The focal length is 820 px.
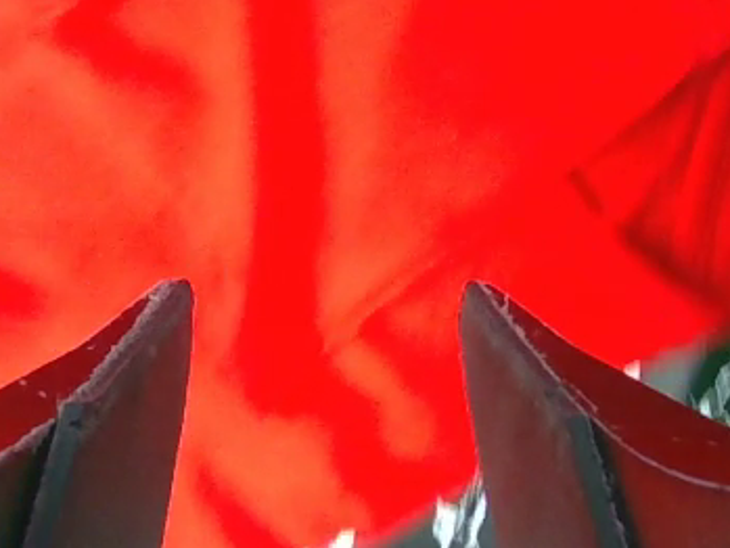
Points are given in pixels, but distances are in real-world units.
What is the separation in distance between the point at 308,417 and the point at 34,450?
232mm

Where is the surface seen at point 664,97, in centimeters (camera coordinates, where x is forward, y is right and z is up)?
(24.1, 8.8, 5.2)

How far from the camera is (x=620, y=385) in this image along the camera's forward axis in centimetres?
9.7

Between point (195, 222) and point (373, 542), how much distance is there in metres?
0.14

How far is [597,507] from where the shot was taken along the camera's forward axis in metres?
0.08

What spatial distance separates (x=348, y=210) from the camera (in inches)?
10.90

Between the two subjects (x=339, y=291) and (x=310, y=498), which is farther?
(x=310, y=498)

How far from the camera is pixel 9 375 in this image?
328 millimetres

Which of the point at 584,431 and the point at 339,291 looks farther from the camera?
the point at 339,291

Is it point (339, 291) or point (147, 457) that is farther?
point (339, 291)

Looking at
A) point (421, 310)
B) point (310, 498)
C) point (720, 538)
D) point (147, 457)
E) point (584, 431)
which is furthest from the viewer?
point (310, 498)

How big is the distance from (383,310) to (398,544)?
0.09 m

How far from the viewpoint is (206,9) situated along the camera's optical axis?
10.49 inches

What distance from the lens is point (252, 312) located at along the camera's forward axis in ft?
0.97

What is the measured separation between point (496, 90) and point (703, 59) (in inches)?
2.36

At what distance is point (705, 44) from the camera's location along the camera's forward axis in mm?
233

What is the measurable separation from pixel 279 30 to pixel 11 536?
21.9 centimetres

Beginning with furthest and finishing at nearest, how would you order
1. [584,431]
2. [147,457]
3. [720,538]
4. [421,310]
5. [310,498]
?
[310,498], [421,310], [147,457], [584,431], [720,538]

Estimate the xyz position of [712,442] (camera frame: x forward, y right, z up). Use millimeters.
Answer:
(81, 33, -16)

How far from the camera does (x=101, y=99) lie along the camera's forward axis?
28.6 cm

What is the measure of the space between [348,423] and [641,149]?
14.0 centimetres

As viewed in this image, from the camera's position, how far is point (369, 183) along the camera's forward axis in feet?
0.89

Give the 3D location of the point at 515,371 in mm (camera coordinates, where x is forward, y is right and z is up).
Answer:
(109, 20, -12)
